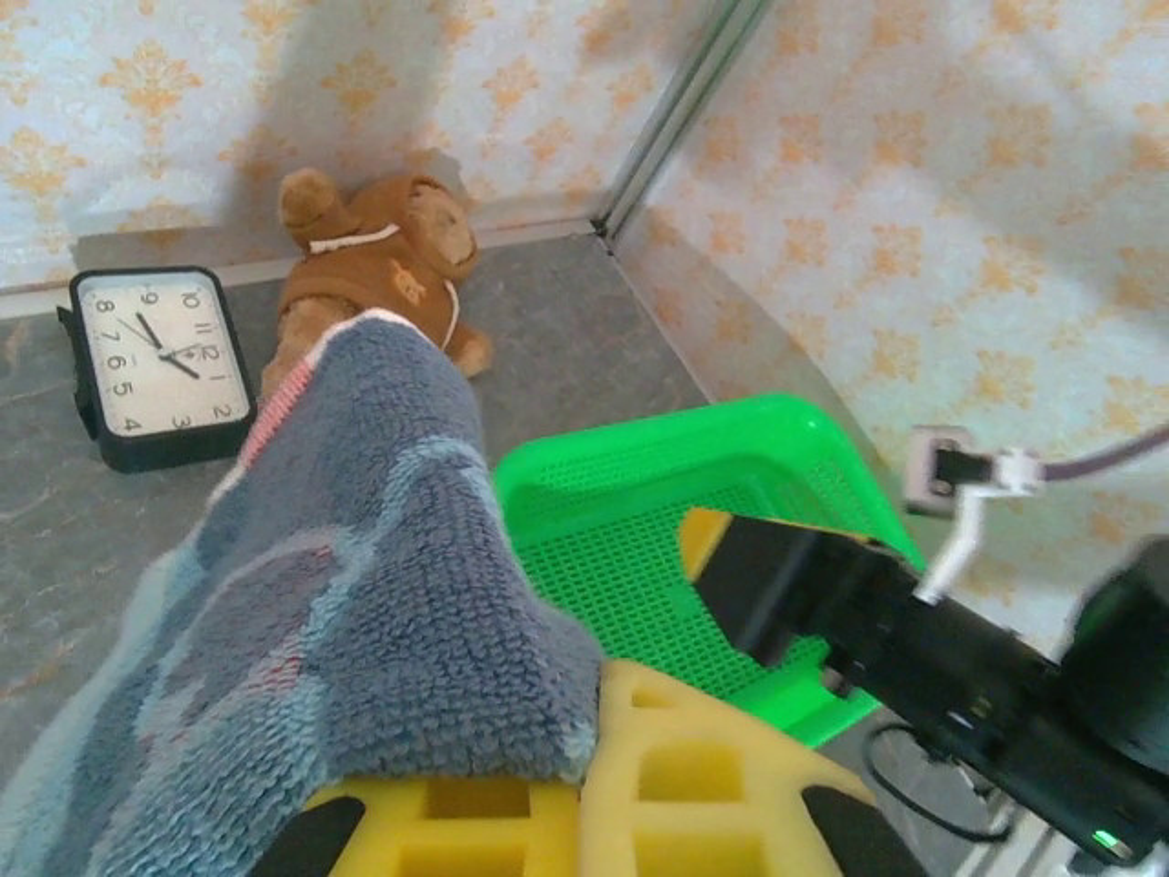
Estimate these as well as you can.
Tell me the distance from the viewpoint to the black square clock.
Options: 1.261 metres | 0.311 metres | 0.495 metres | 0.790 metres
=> 0.495 metres
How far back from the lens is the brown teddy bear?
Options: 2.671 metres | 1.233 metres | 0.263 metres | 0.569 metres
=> 0.569 metres
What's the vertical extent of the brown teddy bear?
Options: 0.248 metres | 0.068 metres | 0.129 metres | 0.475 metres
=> 0.129 metres
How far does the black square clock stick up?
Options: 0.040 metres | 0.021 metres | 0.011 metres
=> 0.040 metres
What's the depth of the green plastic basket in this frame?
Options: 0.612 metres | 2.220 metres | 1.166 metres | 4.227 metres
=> 0.612 metres
